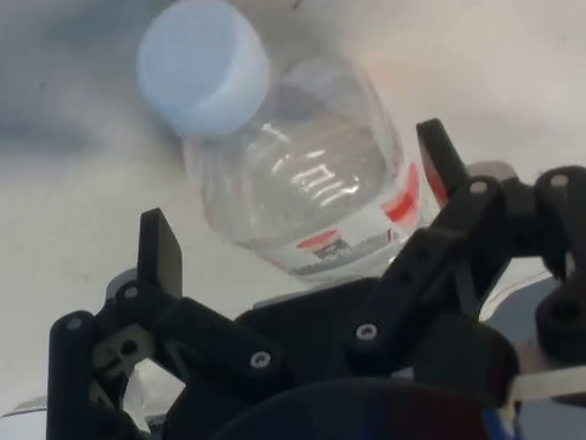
Depth estimate for the bottle, please.
around 21.3 centimeters

What's the cap's width?
around 3.4 centimeters

Distance between the bottle seen at 300,169 and the cap seen at 203,65 please
around 4.8 centimeters

